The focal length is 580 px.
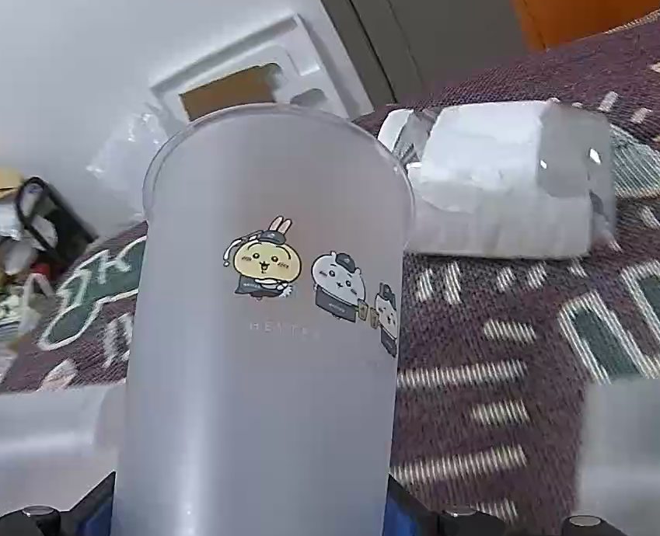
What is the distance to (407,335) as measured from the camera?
24.5 centimetres

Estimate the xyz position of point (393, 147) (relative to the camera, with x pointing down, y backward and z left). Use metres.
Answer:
(-0.051, -0.243, -0.028)

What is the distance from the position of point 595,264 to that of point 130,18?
145.7 cm

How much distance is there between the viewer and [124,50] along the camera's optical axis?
1425mm

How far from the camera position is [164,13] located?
1.379 meters

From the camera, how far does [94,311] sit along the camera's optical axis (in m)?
0.367

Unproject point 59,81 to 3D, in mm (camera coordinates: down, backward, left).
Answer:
(-548, -1444, 733)

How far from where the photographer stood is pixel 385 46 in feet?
4.856

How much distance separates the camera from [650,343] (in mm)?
195

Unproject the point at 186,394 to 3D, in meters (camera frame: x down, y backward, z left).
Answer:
(0.024, -0.106, 0.027)

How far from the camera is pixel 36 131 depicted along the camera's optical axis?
1.522m

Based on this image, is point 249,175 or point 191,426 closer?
point 191,426

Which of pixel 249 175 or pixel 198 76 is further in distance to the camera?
pixel 198 76

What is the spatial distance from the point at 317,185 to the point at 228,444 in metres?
0.059

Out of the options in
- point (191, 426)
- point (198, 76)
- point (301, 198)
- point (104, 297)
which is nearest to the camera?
point (191, 426)

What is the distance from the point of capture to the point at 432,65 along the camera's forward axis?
4.987ft

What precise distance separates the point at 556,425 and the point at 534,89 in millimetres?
234

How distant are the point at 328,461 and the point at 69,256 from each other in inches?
66.31

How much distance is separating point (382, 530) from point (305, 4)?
1.499m

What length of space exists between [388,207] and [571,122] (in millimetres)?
122

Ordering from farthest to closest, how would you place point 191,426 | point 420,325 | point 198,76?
point 198,76
point 420,325
point 191,426

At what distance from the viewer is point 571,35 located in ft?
1.662

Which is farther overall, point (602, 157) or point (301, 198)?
point (602, 157)
